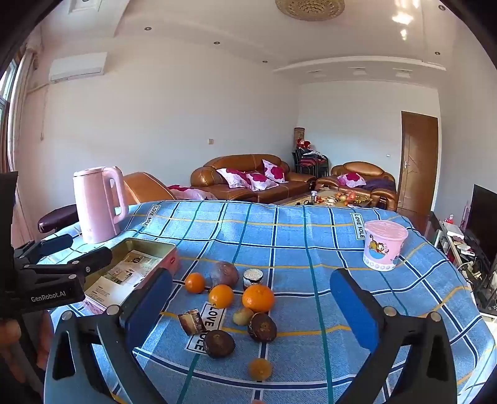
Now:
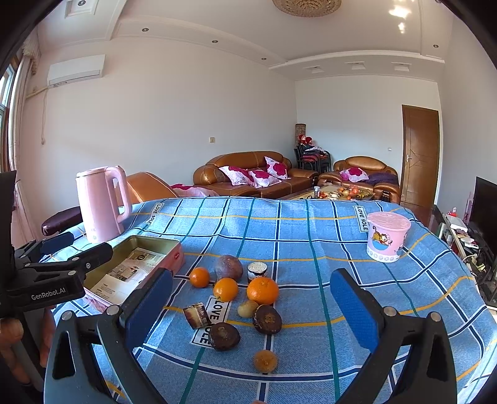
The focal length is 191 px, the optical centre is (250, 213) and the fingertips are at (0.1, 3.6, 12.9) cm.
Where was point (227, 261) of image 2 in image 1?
[223, 267]
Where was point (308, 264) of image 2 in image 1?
[304, 272]
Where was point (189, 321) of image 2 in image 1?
[184, 327]
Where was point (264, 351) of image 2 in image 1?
[259, 359]
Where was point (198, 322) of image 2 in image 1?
[193, 328]
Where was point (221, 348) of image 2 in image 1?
[216, 355]
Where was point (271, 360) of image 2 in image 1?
[266, 369]
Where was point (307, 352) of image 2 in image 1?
[301, 361]
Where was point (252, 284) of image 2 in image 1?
[247, 292]
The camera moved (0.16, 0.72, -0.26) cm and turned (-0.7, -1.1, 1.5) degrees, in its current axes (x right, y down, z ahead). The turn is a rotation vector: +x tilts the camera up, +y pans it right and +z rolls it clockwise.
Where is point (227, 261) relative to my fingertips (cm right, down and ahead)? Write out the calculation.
Match in image 1: (223, 267)
Lens distortion: small
With the camera's turn undone = (223, 267) rotated by (0.7, 1.1, -1.5) degrees = (228, 265)
Shift in y = 265 - 261 = 4 px, too small to triangulate
Estimated depth ≈ 29.9 cm
Right of the camera = (x - centre x) * depth / focal length = (227 - 250) * 29.9 / 191 = -3.6 cm
Down from the camera = (y - centre y) * depth / focal length = (261 - 213) * 29.9 / 191 = 7.5 cm
From the fingertips = (right, down, depth) - fingertips = (-3.6, 7.5, 29.9) - (0.1, 3.6, 12.9) = (-3.7, 3.9, 17.0) cm
Between the fingers? no
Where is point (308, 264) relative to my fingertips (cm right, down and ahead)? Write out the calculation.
Match in image 1: (304, 272)
Lens distortion: small
With the camera's turn undone = (304, 272) rotated by (0.7, 1.1, -1.5) degrees = (309, 268)
Shift in y = 268 - 264 = 4 px, too small to triangulate
Estimated depth ≈ 34.1 cm
Right of the camera ≈ 10.9 cm
Down from the camera ≈ 9.6 cm
From the fingertips = (right, down, depth) - fingertips = (10.9, 9.6, 34.1) - (0.1, 3.6, 12.9) = (10.8, 6.0, 21.2) cm
Between the fingers? no
